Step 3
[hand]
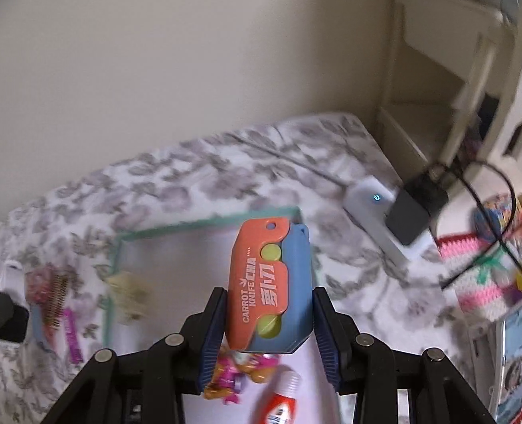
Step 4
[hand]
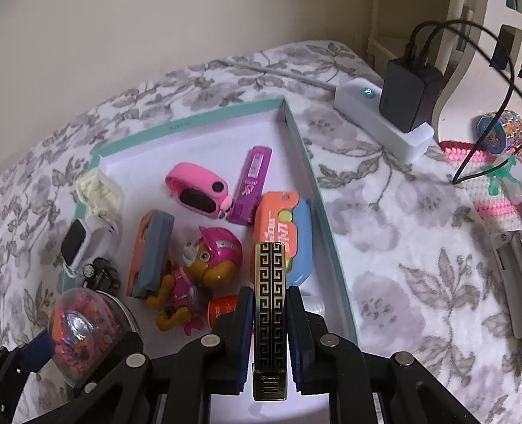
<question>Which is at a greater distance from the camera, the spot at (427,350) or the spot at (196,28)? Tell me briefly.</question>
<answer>The spot at (196,28) is the farther one.</answer>
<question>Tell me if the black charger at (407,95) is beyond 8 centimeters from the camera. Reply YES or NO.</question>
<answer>YES</answer>
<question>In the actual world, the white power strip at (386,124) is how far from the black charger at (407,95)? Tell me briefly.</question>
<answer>Roughly 4.6 centimeters in a straight line.</answer>
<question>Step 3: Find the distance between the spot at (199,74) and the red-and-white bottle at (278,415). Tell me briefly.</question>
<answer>I get 46.6 centimeters.</answer>
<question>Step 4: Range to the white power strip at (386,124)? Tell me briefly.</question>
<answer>21.0 centimeters.</answer>
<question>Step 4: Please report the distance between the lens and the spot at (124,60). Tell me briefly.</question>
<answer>About 33.7 centimeters from the camera.</answer>
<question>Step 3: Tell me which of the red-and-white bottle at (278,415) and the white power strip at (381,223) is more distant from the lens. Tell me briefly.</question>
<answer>It would be the white power strip.</answer>
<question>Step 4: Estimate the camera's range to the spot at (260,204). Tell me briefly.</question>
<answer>The camera is 18.5 centimeters from the spot at (260,204).</answer>
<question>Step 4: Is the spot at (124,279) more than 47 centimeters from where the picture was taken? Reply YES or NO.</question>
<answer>NO</answer>
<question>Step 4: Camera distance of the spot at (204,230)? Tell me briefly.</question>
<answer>About 15.8 centimeters from the camera.</answer>
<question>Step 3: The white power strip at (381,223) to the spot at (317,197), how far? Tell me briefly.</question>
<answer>Straight line: 9.4 centimeters.</answer>
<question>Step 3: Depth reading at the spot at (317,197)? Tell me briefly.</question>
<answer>Estimated at 31.5 centimeters.</answer>
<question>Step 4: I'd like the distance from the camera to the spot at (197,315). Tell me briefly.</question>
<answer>15.0 centimeters from the camera.</answer>
